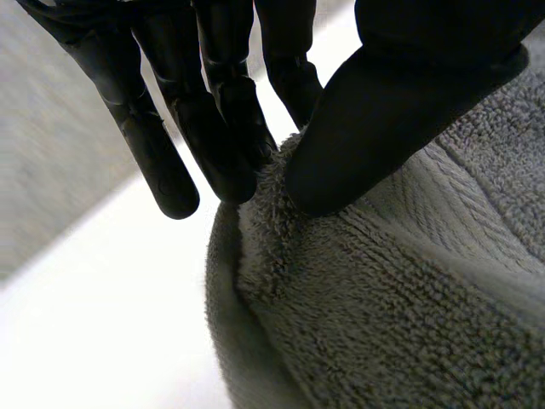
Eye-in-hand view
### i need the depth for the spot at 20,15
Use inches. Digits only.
17

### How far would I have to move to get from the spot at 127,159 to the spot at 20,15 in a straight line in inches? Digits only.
9

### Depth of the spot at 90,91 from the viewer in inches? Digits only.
19

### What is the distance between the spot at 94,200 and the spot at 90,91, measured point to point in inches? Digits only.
6

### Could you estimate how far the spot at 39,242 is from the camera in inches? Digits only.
19

